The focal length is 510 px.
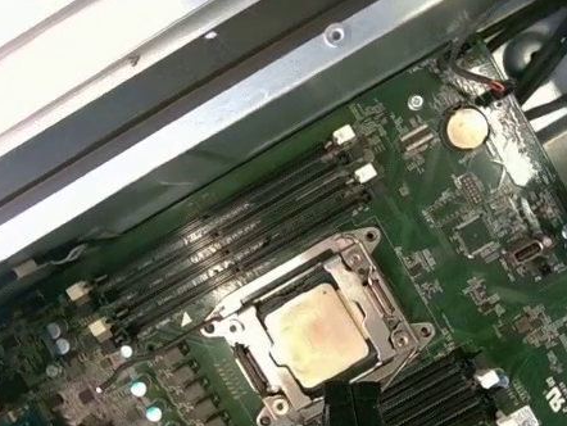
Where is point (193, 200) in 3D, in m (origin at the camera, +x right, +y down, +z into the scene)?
(-0.045, -0.006, 0.259)

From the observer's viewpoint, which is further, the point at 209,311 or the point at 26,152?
the point at 209,311

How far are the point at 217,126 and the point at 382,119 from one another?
15.8 cm

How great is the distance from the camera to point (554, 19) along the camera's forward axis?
252 mm

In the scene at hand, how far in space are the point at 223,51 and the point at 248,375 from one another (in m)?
0.189

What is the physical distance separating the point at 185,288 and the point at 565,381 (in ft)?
0.655

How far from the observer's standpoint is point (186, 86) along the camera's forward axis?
0.105 m

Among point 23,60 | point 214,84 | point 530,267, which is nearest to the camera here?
point 214,84

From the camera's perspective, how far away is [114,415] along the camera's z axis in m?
0.270

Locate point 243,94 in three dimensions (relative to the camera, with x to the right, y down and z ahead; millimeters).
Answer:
(-8, -24, 106)

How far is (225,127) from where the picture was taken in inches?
4.21

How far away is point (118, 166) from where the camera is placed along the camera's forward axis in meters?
0.109

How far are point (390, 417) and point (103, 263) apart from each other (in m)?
0.164

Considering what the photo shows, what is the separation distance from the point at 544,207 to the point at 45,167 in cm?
22.6

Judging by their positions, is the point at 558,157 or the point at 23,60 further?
the point at 23,60

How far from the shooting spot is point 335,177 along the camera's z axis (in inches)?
9.95

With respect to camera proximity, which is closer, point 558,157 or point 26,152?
point 26,152

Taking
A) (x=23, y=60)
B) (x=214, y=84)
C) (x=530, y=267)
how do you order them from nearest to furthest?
(x=214, y=84) < (x=530, y=267) < (x=23, y=60)

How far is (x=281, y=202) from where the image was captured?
0.834 ft

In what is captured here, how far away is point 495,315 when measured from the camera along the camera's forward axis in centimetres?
25.1

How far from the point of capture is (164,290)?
0.262 meters

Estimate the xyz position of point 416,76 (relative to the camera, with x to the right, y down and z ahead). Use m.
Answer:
(0.066, -0.067, 0.246)

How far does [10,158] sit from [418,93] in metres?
0.191
